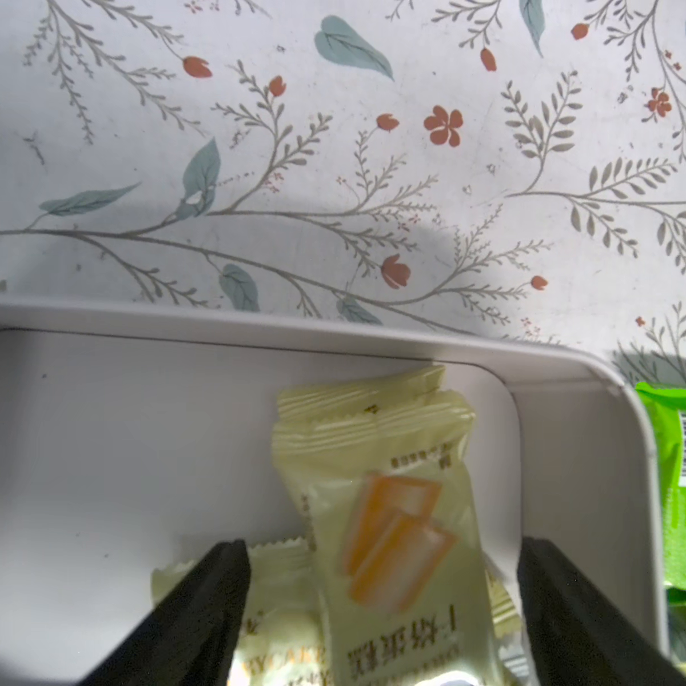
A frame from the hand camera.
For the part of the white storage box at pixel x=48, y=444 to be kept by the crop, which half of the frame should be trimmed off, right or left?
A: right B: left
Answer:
A
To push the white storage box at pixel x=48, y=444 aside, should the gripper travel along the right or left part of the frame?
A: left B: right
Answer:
A
